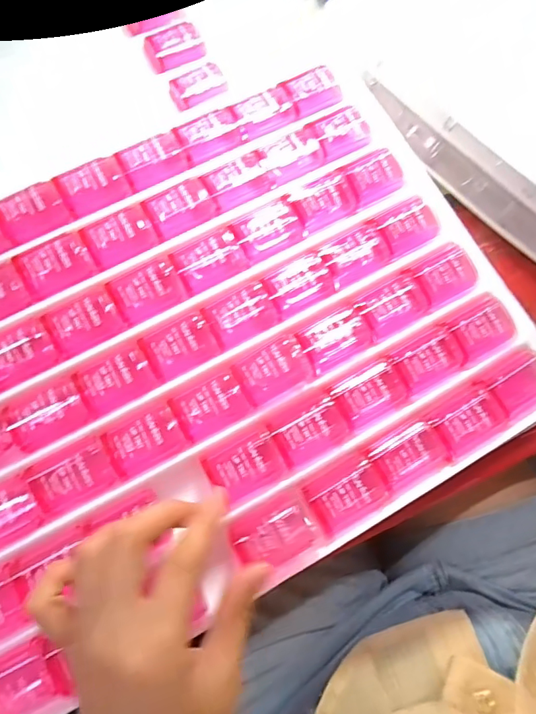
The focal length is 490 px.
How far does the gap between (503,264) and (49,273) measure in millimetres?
326

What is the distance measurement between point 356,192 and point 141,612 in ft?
0.897

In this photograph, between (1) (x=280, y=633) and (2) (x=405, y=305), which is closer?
(2) (x=405, y=305)

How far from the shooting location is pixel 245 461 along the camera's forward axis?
10.80 inches

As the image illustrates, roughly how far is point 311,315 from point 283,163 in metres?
0.109

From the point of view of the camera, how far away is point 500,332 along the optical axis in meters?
0.307

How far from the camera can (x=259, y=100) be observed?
0.337 metres

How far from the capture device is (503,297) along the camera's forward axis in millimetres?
317

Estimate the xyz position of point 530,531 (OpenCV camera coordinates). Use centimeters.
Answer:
(20.6, 13.7, 38.1)

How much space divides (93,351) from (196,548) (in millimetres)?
138

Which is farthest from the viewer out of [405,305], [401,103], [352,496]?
[401,103]

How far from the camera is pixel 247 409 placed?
11.22 inches

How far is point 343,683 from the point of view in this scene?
0.291m

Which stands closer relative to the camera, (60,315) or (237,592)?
(237,592)

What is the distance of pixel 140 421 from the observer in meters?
0.279

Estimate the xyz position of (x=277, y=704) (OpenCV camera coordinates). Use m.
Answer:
(0.007, 0.242, 0.338)

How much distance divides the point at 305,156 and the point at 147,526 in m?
0.254

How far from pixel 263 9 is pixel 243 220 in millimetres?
204

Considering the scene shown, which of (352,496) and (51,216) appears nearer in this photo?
(352,496)

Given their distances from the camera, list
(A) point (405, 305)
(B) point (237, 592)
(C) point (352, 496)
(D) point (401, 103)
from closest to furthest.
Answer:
1. (B) point (237, 592)
2. (C) point (352, 496)
3. (A) point (405, 305)
4. (D) point (401, 103)

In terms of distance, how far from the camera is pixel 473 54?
34.9 cm

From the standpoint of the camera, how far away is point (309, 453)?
0.287 m

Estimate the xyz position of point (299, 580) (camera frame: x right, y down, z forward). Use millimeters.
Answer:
(23, 165, 358)
